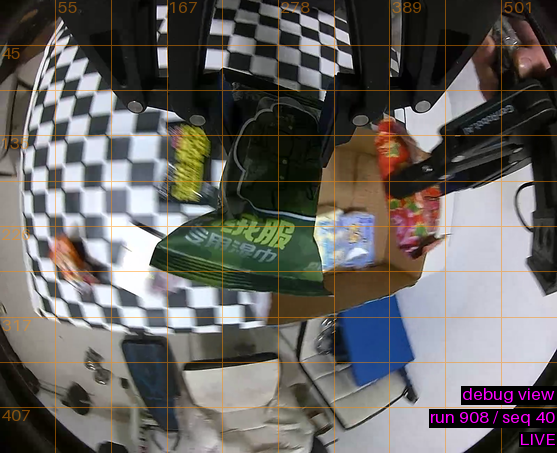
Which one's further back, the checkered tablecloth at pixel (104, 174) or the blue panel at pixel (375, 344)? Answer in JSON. {"result": "blue panel"}
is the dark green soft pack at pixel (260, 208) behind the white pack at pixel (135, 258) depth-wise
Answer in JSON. {"result": false}
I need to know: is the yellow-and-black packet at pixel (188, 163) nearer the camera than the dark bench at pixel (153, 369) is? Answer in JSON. {"result": true}
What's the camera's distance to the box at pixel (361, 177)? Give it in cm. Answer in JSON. {"result_cm": 39}
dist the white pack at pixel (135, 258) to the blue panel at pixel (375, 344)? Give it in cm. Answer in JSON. {"result_cm": 90}
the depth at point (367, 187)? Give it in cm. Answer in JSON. {"result_cm": 40}
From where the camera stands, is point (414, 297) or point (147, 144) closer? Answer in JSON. {"result": "point (147, 144)"}
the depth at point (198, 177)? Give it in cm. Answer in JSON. {"result_cm": 28}
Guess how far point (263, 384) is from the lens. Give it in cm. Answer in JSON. {"result_cm": 76}
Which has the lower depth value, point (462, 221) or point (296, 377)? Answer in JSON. {"result": "point (462, 221)"}
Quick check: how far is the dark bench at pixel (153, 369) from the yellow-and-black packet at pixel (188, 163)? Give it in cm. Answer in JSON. {"result_cm": 125}
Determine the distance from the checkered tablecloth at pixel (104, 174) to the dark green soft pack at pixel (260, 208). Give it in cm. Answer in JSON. {"result_cm": 30}
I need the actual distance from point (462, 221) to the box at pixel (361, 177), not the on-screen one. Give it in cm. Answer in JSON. {"result_cm": 54}
